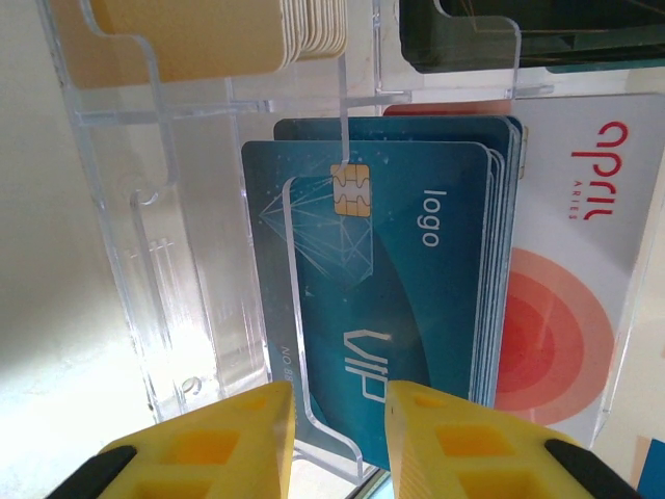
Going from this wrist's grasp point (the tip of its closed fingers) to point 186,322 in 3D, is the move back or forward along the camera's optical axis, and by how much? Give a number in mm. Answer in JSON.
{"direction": "forward", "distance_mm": 26}

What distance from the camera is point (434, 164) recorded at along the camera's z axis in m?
0.074

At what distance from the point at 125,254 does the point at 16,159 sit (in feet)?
0.101

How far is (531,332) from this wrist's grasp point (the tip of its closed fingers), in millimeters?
47

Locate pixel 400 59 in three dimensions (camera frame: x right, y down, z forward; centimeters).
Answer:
(1.6, -4.3, 9.3)

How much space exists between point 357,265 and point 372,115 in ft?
0.103

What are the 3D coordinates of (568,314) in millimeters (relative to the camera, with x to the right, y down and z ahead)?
(52, 15, 90)

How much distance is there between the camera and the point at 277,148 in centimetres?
8.7

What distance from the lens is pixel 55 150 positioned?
8.8cm

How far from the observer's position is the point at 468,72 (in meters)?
0.087

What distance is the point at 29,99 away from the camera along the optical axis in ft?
0.270

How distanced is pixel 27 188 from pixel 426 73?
0.090 m

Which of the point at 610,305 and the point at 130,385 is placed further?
the point at 130,385

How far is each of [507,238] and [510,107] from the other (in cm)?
2.6

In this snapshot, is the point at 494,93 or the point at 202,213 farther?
the point at 202,213

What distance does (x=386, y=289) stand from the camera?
8.7 cm

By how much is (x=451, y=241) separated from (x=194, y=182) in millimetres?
71

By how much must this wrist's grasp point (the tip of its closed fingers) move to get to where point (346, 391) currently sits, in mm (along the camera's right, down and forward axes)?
(2, 1, 10)

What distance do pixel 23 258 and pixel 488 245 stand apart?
0.321 feet

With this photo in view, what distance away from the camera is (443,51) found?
87mm

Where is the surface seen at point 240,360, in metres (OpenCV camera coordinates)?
(-0.031, 0.038, 0.138)

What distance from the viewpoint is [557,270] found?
0.289 feet

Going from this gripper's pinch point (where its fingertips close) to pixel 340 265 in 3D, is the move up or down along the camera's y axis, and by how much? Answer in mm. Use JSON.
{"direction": "up", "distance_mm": 31}

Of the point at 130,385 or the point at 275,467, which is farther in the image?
the point at 130,385

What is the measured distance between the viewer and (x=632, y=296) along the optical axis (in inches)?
3.33
